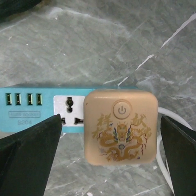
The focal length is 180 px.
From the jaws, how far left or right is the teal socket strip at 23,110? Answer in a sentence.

My estimate is 0.094 meters left.

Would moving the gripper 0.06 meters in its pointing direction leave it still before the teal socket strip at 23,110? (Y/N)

N

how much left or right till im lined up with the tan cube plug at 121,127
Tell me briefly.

From here, 0.008 meters right.

